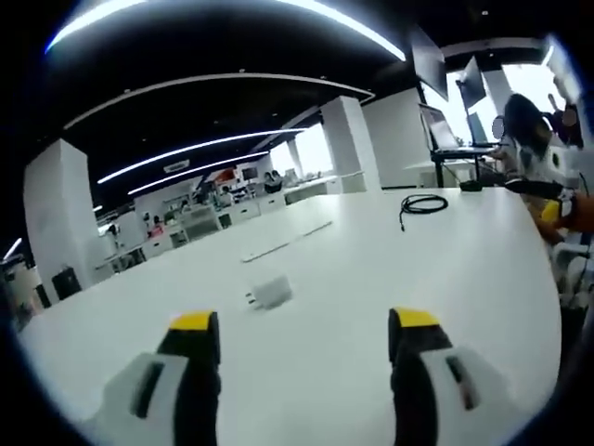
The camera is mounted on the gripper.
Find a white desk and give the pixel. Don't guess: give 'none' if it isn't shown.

x=371, y=269

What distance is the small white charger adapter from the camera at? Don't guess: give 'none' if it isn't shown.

264mm

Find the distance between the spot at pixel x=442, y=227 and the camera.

335mm

